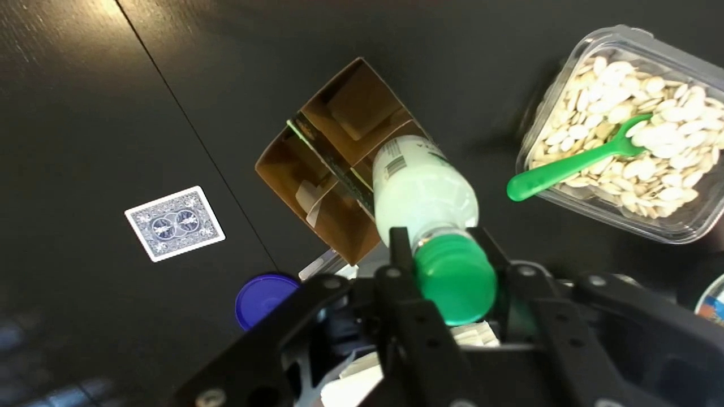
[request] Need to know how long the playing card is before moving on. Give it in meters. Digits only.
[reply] 0.092
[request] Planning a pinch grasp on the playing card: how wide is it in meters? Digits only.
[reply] 0.065
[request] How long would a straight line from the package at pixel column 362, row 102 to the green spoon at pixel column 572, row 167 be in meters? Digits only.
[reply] 0.195
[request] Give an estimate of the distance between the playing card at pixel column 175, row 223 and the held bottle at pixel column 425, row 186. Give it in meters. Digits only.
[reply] 0.348
